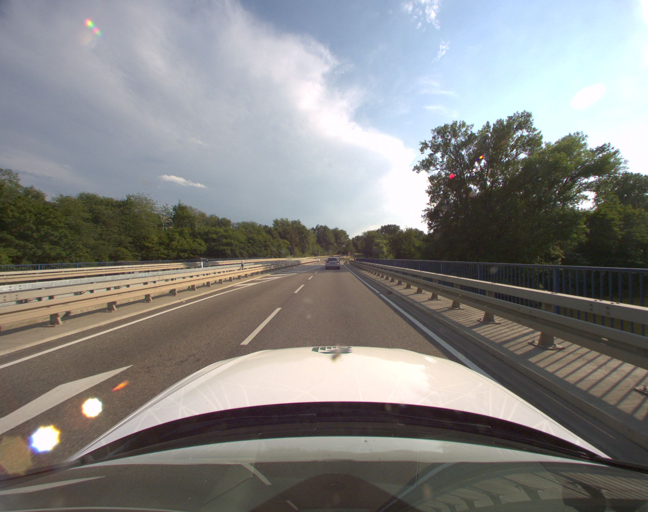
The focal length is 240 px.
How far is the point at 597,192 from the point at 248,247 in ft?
293

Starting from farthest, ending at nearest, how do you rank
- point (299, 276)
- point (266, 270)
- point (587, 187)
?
point (587, 187) > point (266, 270) > point (299, 276)

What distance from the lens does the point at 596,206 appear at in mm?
61466

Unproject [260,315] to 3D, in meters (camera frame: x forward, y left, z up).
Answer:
(6.29, 1.77, -1.56)

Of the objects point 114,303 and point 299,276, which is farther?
point 299,276

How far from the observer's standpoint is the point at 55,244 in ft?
143

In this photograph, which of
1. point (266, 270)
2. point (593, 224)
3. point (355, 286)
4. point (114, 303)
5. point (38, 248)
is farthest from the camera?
point (593, 224)

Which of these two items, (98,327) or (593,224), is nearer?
(98,327)

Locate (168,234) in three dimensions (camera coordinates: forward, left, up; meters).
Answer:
(68.19, 44.89, 5.48)

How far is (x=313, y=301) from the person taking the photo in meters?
8.23

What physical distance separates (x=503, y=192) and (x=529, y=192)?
7420 mm

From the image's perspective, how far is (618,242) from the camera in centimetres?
5421

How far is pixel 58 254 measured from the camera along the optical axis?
41.5 meters

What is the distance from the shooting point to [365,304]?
7.64 meters

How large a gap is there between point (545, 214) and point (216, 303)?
205 feet

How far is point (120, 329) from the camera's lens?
5270mm

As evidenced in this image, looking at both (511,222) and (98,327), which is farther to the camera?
(511,222)

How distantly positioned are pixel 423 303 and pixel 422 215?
46346mm

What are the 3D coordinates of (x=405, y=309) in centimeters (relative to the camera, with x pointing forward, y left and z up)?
(689, -217, -153)

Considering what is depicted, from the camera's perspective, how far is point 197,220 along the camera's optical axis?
252 feet

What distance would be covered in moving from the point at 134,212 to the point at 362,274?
70128 mm

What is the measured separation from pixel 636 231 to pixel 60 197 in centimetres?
12341

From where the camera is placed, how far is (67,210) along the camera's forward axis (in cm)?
4794
